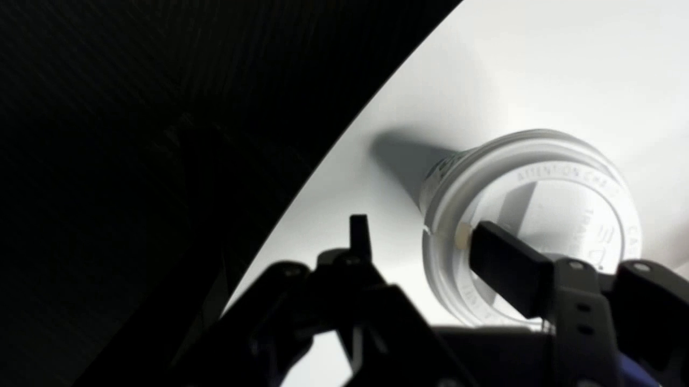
Identify the one closer to the camera: the point at (54, 62) or the lid at (562, 215). lid at (562, 215)
the depth at the point at (521, 284) in cm? Number only. 11.0
Compute the depth difference, the point at (235, 42) minus the point at (568, 78). Answer in cm. Number only. 66.5
Find out if the point at (527, 208) is farther than 32 centimetres from the camera
True or false? False
Tell me the distance between the camera and the point at (611, 186). Answer in cm. Number only. 14.8
Can you tell how far the point at (480, 84) is from the camera in cm? Number only. 26.2
